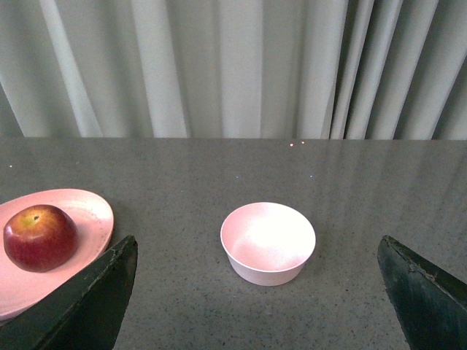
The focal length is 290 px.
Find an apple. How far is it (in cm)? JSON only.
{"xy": [41, 235], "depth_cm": 35.5}
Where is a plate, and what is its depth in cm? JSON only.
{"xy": [23, 288], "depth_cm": 35.3}
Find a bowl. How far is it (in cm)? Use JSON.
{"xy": [268, 240], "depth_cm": 42.5}
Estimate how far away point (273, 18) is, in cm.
56.4
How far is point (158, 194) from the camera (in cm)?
52.9
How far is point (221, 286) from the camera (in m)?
0.363
